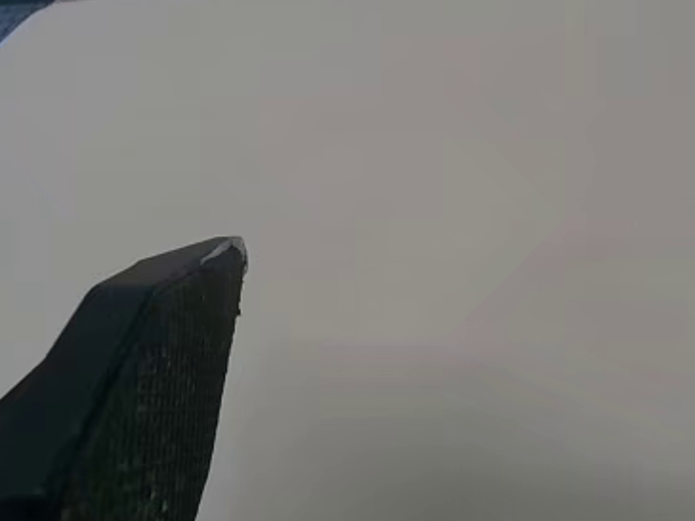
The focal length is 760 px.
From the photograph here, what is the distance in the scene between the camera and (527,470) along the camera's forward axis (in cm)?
10.2

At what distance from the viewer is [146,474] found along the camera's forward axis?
7.4 cm

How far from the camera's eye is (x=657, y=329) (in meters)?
0.11

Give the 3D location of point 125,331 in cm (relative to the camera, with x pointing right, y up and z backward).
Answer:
(-2.0, -0.6, -7.3)

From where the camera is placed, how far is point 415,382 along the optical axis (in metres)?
0.11

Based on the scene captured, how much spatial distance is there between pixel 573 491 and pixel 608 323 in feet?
0.09

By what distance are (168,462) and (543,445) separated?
0.05 meters

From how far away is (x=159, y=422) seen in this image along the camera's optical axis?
0.08m

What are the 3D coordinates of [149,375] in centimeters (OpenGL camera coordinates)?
(-1.8, -1.1, -7.5)

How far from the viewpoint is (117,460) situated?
6.9 cm

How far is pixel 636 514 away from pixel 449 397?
0.098 feet

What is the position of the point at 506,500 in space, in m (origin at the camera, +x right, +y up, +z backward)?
(0.021, -0.031, -0.099)

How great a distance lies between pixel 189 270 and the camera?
8.8 cm

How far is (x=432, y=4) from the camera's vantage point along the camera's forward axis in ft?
0.67

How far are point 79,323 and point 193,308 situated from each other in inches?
0.59

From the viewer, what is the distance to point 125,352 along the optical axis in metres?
0.07

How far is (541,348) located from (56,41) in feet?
0.70
